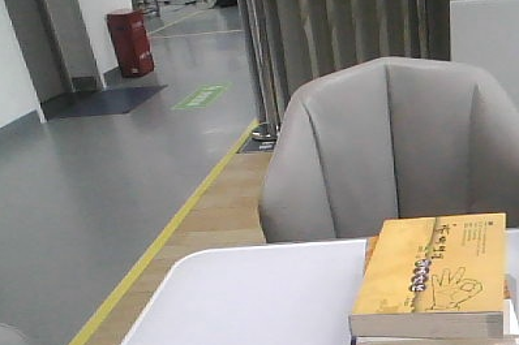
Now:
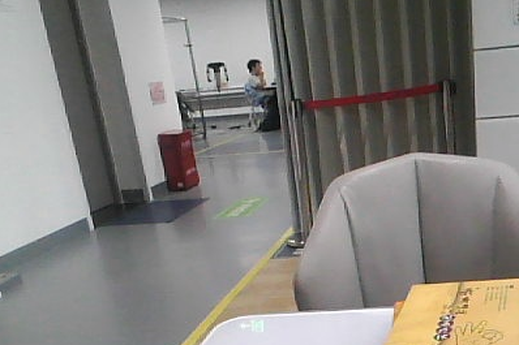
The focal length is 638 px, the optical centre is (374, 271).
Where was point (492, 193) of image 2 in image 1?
[469, 103]
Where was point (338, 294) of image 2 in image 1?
[306, 220]
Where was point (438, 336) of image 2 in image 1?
[414, 287]
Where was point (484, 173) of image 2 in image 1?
[460, 80]
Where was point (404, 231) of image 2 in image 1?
[375, 146]
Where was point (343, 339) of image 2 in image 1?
[313, 278]
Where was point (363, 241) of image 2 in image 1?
[331, 158]
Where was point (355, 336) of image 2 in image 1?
[325, 274]
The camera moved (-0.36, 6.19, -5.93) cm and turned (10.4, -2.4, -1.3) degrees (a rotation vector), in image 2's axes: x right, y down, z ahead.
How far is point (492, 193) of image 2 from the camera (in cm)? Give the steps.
Same point in image 1: (469, 103)
Lens distortion: small
With the camera's turn undone = (469, 103) rotated by (-10.4, 2.4, 1.3) degrees = (496, 224)
Shift in y = 224 - 193 = 31 px
Pixels from centre = 224 - 271 = -47 px
Depth = (focal length * move down - pixels from centre * move ahead) / shift = (638 * 6.19 - (-47) * (-5.93)) / 31 = (3949.22 - 278.71) / 31 = 3670.51 / 31 = 118.4 cm
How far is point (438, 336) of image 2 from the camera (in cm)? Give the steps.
Same point in image 1: (414, 287)
Lens distortion: small
With the camera's turn undone = (414, 287) rotated by (-10.4, 2.4, 1.3) degrees = (440, 406)
Shift in y = 406 - 336 = 70 px
Pixels from centre = 406 - 271 = 135 px
Depth = (focal length * move down - pixels from centre * move ahead) / shift = (638 * 6.19 - 135 * (-5.93)) / 70 = (3949.22 - (-800.55)) / 70 = 4749.77 / 70 = 67.9 cm
